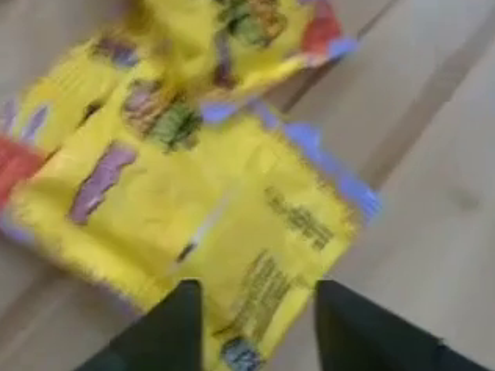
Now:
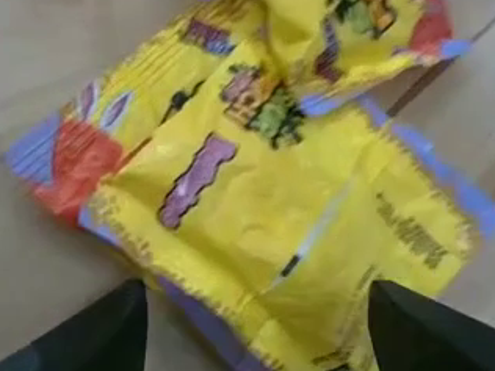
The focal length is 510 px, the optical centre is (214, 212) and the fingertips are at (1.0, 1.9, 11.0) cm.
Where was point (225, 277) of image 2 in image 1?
[129, 265]
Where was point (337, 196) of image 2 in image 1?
[229, 191]
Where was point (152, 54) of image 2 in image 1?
[65, 70]
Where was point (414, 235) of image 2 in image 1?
[303, 222]
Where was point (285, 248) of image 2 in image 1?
[181, 237]
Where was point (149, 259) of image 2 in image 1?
[62, 252]
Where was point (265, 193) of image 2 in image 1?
[162, 191]
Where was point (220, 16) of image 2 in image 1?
[126, 32]
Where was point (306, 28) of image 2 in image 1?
[200, 46]
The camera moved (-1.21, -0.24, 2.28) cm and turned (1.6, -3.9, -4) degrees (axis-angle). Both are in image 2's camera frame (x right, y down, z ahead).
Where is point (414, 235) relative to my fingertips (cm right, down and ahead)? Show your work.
Match in image 1: (303, 222)
Lens distortion: small
Without the rotation = (303, 222) rotated by (-1.6, 3.9, 4) degrees = (338, 244)
Shift in x = 338 - 414 = -76 px
Pixels from centre = 338 - 214 = 124 px
Depth = (focal length * move right - pixels from centre * move ahead) / shift = (510 * (-1.21) - 124 * 2.28) / (-76) = (-617.1 - 282.72) / (-76) = -899.82 / (-76) = 11.8 cm
Right of the camera = (x - centre x) * depth / focal length = (414 - 214) * 11.8 / 510 = 4.6 cm
Down from the camera = (y - centre y) * depth / focal length = (235 - 212) * 11.8 / 510 = 0.5 cm
From the fingertips = (right, down, depth) - fingertips = (4.6, 0.5, 11.8) - (1.0, 1.9, 11.0) = (3.6, -1.4, 0.8) cm
Between the fingers? maybe
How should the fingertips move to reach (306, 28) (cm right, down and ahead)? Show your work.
Match in image 1: (200, 46)
Lens distortion: small
Without the rotation = (200, 46) rotated by (-1.6, 3.9, 4) degrees = (246, 62)
Shift in x = 246 - 306 = -60 px
Pixels from centre = 246 - 214 = 32 px
Depth = (focal length * move right - pixels from centre * move ahead) / shift = (510 * (-1.21) - 32 * 2.28) / (-60) = (-617.1 - 72.96) / (-60) = -690.06 / (-60) = 11.5 cm
Right of the camera = (x - centre x) * depth / focal length = (306 - 214) * 11.5 / 510 = 2.1 cm
Down from the camera = (y - centre y) * depth / focal length = (28 - 212) * 11.5 / 510 = -4.1 cm
From the fingertips = (right, down, depth) - fingertips = (2.1, -4.1, 11.5) - (1.0, 1.9, 11.0) = (1.1, -6.0, 0.5) cm
Between the fingers? no
